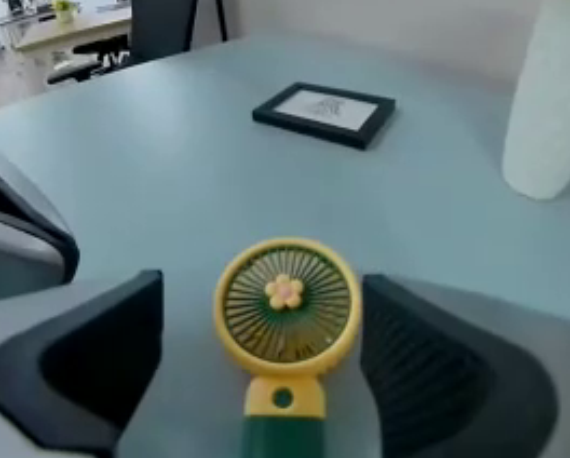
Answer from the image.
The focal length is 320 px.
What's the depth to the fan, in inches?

6 in

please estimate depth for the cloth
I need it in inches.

I can't find the cloth in this picture.

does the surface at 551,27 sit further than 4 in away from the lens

yes

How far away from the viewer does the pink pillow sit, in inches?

I don't see a pink pillow.

